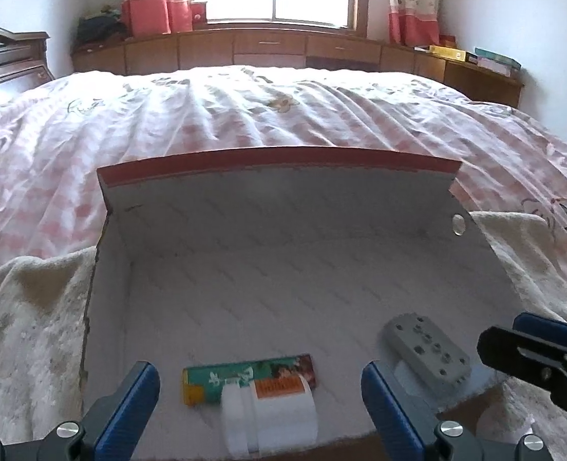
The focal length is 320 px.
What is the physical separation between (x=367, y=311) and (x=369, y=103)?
0.417 meters

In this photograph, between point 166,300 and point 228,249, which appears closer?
point 166,300

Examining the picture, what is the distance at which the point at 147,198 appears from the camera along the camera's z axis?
20.1cm

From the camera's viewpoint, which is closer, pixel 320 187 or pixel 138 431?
pixel 138 431

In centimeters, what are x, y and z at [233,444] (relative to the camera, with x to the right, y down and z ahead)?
(-2.1, 9.6, 11.8)

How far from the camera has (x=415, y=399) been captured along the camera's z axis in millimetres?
82

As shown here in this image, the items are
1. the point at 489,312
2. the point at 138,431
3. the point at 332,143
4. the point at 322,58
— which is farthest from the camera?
the point at 322,58

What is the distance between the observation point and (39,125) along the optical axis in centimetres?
50.2

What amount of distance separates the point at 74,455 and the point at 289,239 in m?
0.223

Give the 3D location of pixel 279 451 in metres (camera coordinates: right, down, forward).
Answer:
(-0.001, 0.098, 0.117)

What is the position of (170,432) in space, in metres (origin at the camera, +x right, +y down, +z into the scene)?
(-0.064, 0.113, 0.144)

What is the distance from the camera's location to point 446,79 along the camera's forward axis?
6.487ft

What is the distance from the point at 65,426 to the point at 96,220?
0.936ft

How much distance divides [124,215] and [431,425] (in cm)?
21.6

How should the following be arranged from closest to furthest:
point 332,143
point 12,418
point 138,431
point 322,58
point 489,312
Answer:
point 138,431 < point 12,418 < point 489,312 < point 332,143 < point 322,58

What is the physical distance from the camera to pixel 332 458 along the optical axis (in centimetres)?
14.4

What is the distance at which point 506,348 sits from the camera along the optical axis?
10.4 cm

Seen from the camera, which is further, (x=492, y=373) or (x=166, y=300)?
(x=166, y=300)

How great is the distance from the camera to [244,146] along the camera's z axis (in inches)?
14.77

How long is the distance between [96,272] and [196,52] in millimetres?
2253

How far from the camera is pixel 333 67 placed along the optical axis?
2.185 meters

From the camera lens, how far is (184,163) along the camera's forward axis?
0.632 feet

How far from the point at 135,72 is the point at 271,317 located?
2308 millimetres
